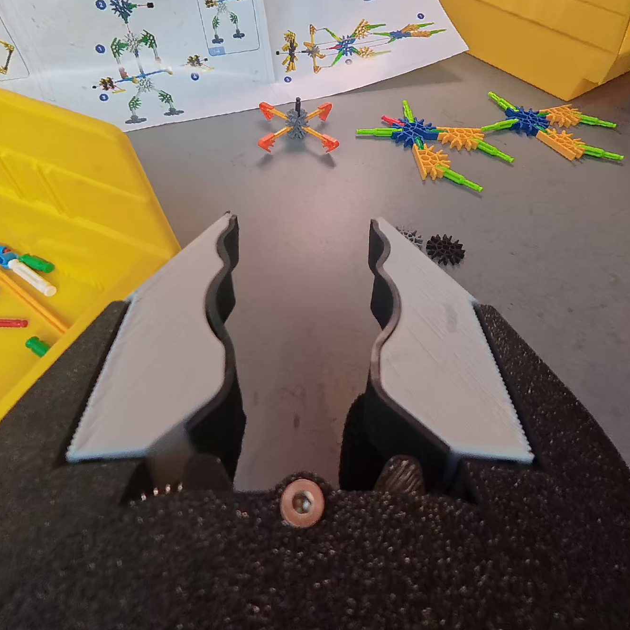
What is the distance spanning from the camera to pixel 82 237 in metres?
0.172

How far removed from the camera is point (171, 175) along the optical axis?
0.258 metres

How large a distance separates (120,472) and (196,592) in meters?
0.023

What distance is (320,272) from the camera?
223mm

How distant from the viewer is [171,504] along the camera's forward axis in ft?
0.182

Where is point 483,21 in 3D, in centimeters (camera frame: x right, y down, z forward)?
(16.9, -29.8, 34.9)

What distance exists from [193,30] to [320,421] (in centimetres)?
32.1

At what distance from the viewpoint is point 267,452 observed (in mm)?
172

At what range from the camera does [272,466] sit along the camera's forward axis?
170mm

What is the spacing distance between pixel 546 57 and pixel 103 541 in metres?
0.455

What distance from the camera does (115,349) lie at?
0.081m

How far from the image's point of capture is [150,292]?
3.75 inches

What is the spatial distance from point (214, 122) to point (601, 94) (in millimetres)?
372

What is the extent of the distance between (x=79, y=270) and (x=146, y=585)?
19.0cm

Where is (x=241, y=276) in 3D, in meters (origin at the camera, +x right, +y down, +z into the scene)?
(-0.043, -0.024, 0.218)

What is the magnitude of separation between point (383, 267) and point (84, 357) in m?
0.075

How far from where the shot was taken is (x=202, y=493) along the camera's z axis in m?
0.057

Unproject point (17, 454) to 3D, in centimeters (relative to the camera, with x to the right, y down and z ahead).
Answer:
(-4.8, 2.1, 6.4)
